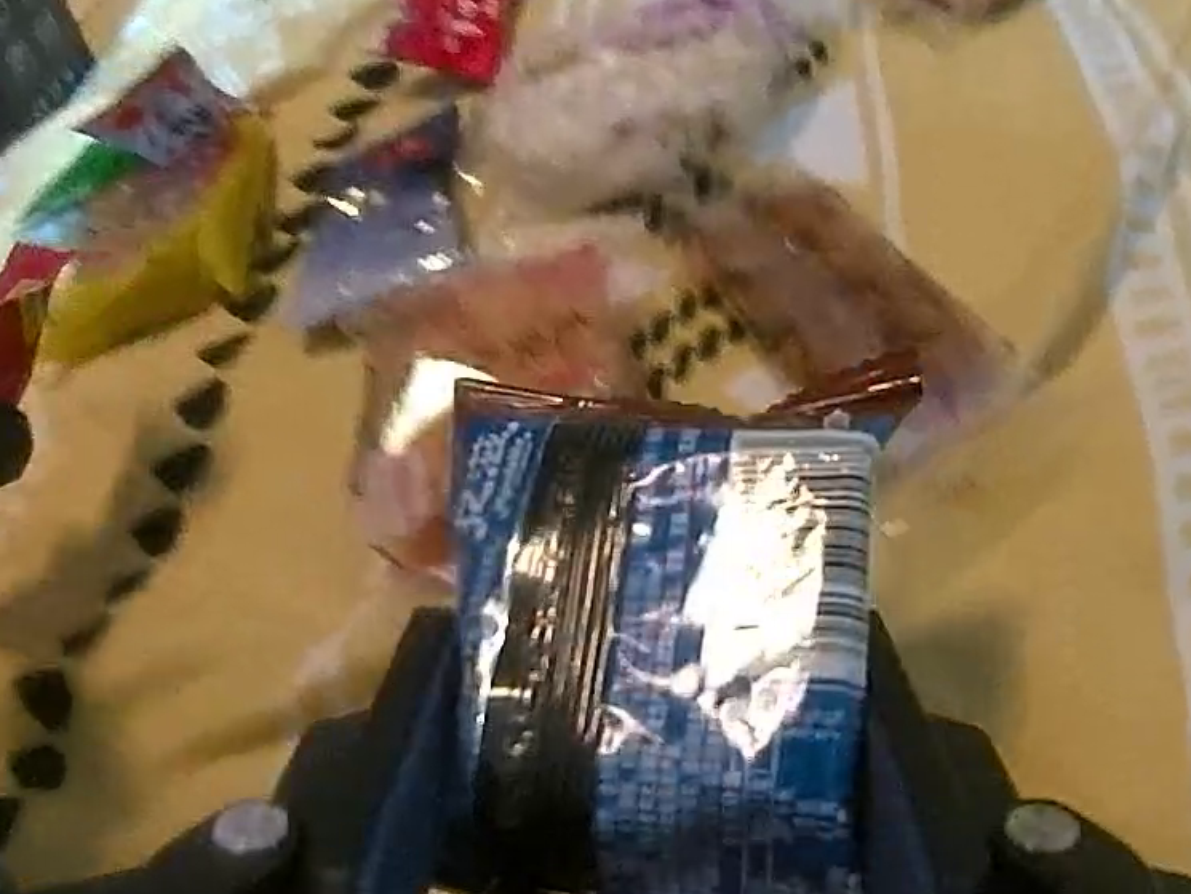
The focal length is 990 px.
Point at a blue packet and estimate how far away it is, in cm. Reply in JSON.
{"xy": [659, 584], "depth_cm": 10.9}
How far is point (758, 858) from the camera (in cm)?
9.7
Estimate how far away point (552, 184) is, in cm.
24.6
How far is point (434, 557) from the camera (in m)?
0.180
